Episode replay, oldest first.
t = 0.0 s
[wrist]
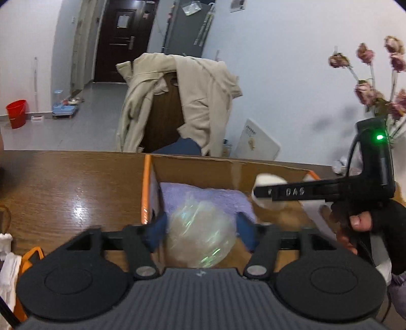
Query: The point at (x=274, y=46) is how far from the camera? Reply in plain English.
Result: 105 cm.
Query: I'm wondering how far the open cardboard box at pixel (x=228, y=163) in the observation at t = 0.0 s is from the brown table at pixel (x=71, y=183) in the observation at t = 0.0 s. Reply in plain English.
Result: 27 cm
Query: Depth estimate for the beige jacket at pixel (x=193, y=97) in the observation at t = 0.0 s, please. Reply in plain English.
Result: Its depth is about 83 cm.
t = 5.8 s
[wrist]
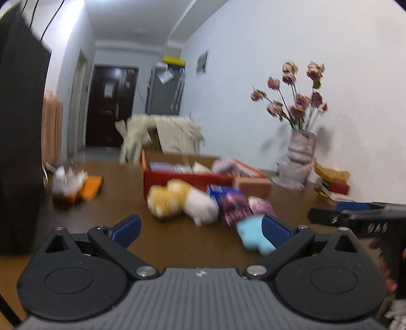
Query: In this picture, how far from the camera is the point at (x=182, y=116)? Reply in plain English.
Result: Estimated at 295 cm.
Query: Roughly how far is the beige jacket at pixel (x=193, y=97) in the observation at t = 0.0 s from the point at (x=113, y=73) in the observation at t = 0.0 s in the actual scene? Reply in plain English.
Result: They're about 381 cm apart.
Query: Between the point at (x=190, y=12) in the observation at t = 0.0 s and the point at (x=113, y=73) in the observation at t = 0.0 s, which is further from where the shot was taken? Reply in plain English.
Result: Probably the point at (x=113, y=73) in the observation at t = 0.0 s.
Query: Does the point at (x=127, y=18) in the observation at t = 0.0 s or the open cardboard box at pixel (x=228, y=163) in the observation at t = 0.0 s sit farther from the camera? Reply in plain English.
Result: The point at (x=127, y=18) in the observation at t = 0.0 s, by depth.
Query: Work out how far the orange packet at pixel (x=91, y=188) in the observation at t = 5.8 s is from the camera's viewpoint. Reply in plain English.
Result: I'd estimate 39 cm.
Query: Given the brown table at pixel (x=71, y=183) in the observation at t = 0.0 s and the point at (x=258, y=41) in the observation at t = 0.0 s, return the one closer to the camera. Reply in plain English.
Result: Looks like the brown table at pixel (x=71, y=183) in the observation at t = 0.0 s.
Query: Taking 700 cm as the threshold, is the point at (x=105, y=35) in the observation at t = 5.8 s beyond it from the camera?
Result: no
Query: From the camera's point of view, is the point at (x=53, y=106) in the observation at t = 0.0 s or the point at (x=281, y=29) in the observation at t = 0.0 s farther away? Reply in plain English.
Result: The point at (x=53, y=106) in the observation at t = 0.0 s is further away.
